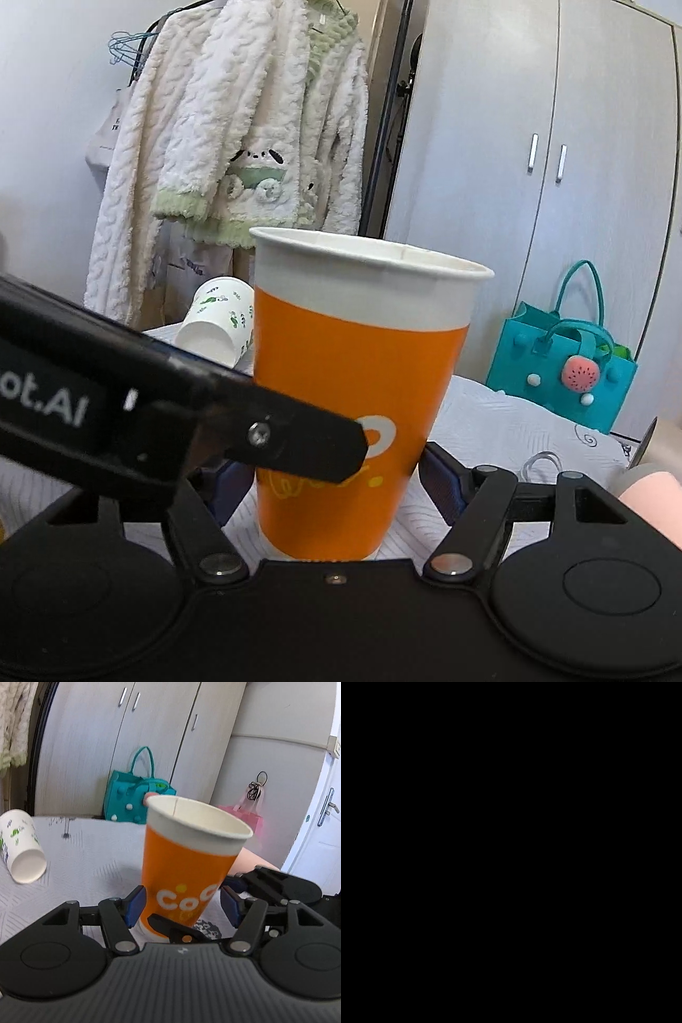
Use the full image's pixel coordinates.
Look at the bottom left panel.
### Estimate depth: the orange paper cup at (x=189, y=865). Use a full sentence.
The orange paper cup at (x=189, y=865) lies at roughly 13.9 cm from the camera.

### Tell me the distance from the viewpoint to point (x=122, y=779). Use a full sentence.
Looking through the camera, point (x=122, y=779) is about 82.9 cm away.

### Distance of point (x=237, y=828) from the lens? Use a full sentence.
In this image, the depth of point (x=237, y=828) is roughly 16.6 cm.

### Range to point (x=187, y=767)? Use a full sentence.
Point (x=187, y=767) sits 105.3 cm from the camera.

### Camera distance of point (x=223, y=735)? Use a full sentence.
Point (x=223, y=735) has a depth from the camera of 105.1 cm.

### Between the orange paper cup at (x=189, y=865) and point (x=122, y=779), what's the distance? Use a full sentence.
The distance from the orange paper cup at (x=189, y=865) to point (x=122, y=779) is 80.3 cm.

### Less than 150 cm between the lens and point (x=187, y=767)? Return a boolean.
True

